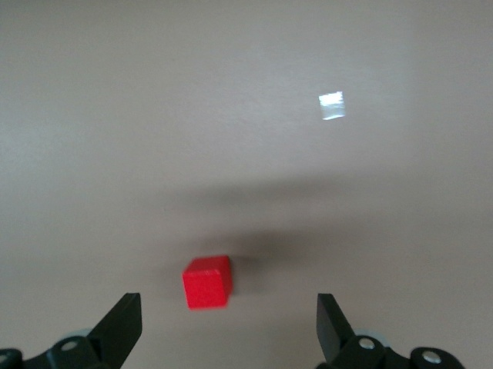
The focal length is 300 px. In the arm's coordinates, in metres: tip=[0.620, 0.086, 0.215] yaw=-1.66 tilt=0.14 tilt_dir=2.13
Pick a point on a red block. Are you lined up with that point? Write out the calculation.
Red block: pixel (208, 280)
Where the gripper would land: (260, 207)
Gap right in the image ≈ -0.058 m
Gap up in the image ≈ -0.079 m
Image right, in the arm's axes = (cos(yaw), sin(yaw)) = (cos(-1.66), sin(-1.66)) = (-0.089, -0.996)
Image up, in the arm's axes = (-sin(yaw), cos(yaw)) = (0.996, -0.089)
Move = gap right × image right + gap up × image up = -0.058 × (-0.089, -0.996) + (-0.079) × (0.996, -0.089) = (-0.074, 0.065) m
Target = tip + move = (0.620, 0.086) + (-0.074, 0.065) = (0.546, 0.151) m
Length of the move = √((-0.074)² + 0.065²) = 0.098 m
Lined up (within 0.02 m)? 0.098 ≥ 0.02, so no
